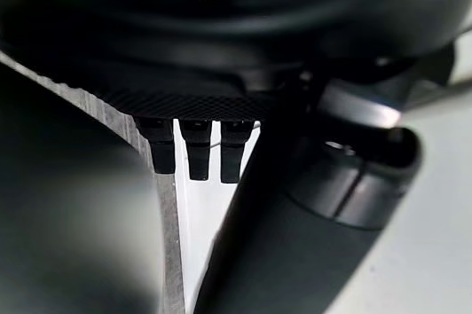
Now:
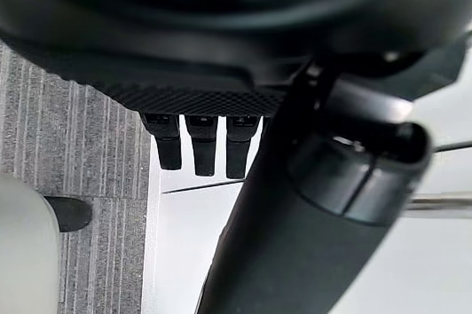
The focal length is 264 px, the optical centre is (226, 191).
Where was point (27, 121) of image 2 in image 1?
hidden
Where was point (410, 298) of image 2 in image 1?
[445, 221]
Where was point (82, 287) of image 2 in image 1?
hidden
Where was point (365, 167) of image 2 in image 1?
moved
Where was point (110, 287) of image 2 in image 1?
hidden
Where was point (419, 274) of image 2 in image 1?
[455, 190]
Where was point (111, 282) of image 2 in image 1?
hidden
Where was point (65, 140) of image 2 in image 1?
hidden
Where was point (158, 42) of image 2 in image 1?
on the gripper
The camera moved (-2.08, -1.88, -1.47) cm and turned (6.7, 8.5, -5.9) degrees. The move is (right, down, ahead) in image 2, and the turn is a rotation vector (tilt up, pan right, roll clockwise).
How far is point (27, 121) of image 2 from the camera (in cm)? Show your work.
In image 1: hidden, so can't triangulate
Depth ≈ 52.4 cm
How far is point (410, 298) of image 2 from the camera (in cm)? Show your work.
In image 1: (445, 221)
Lens distortion: small
Without the rotation = (445, 221) rotated by (-6.7, -8.5, 5.9) degrees = (385, 267)
Disparity in y = 267 - 298 = -31 px
Pixels from centre = 267 - 191 = 76 px
Depth = (focal length · move down - pixels from centre · move ahead) / disparity = (264 · (-1.88) - 76 · (-1.47)) / (-31) = (-496.32 - (-111.72)) / (-31) = -384.6 / (-31) = 12.4 cm
